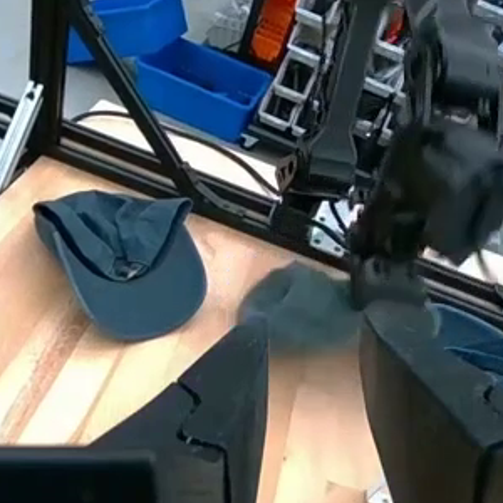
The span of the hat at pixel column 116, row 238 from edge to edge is 15.1 cm.
